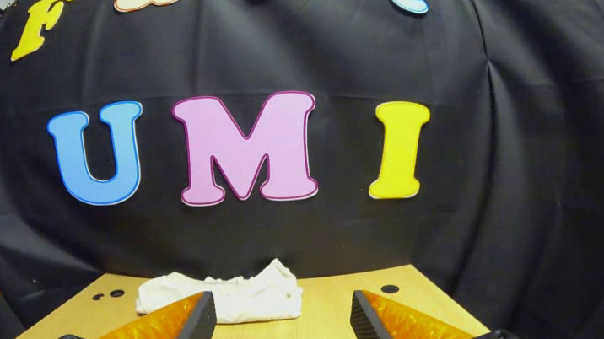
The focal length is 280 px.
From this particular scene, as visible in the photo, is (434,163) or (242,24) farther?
(434,163)

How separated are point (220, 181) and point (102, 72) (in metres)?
0.509

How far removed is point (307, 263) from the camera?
2.602ft

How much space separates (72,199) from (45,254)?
33.3cm

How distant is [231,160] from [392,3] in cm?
78.9

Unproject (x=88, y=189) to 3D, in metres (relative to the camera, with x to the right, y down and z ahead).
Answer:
(-0.596, 0.060, 0.589)

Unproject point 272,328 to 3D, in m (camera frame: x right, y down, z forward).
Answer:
(-0.059, 0.437, 0.549)

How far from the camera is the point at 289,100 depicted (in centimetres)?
68.2

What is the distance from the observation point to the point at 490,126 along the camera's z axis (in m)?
0.804

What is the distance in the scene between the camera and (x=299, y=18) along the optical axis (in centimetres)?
67.3

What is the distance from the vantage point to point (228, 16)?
2.072 feet

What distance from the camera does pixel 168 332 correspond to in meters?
0.087

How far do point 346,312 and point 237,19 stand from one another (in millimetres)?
949

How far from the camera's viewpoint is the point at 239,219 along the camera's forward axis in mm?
715

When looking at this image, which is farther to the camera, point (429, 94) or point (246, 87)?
point (429, 94)

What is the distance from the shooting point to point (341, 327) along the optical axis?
21.54 inches

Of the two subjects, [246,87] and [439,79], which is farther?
[439,79]
